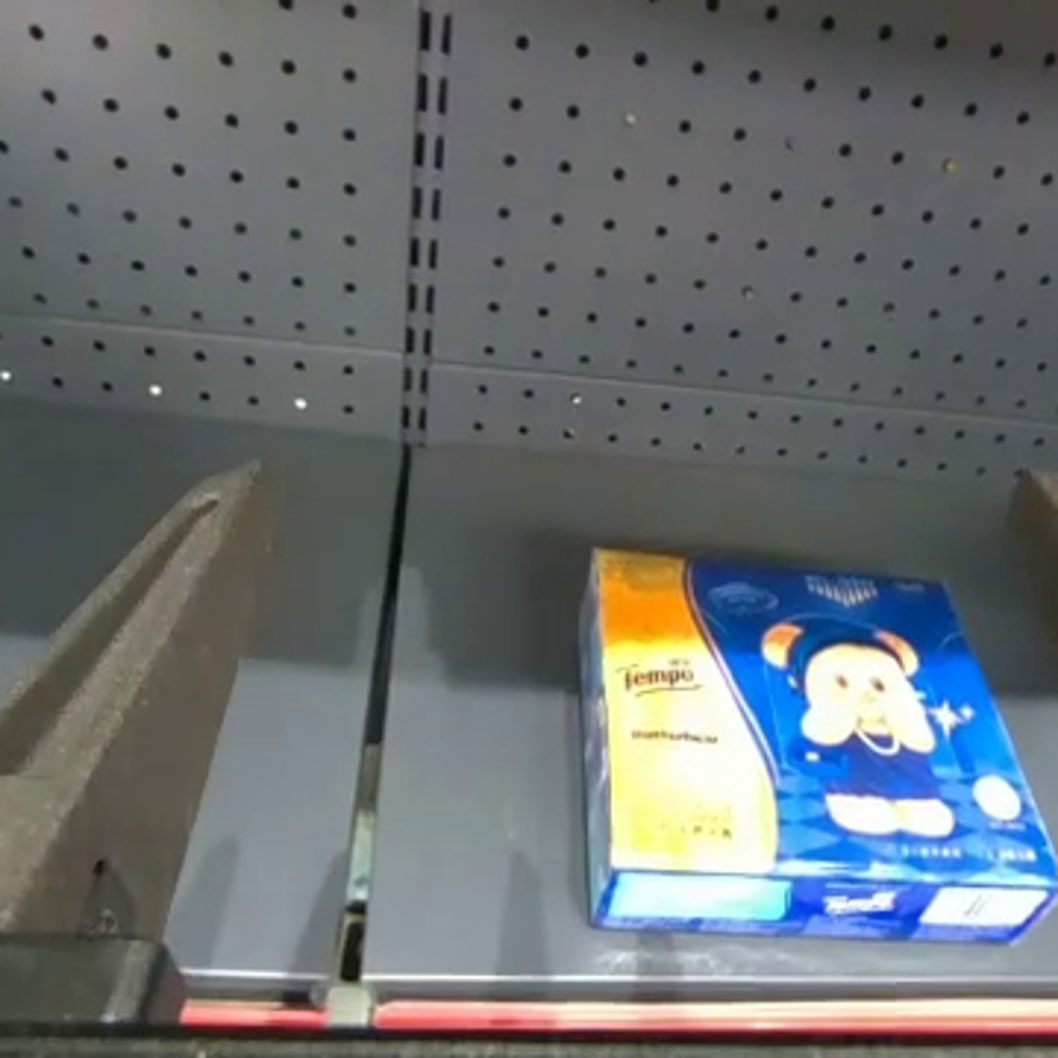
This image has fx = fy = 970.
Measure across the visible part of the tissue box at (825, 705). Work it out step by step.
Physical size ≈ 14.5 cm
Edges: (817, 932), (831, 574)
Apparent size = √((831 − 817)² + (932 − 574)²) = 358 px
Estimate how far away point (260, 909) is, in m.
0.328
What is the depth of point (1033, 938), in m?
0.360
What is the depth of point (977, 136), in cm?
42.6
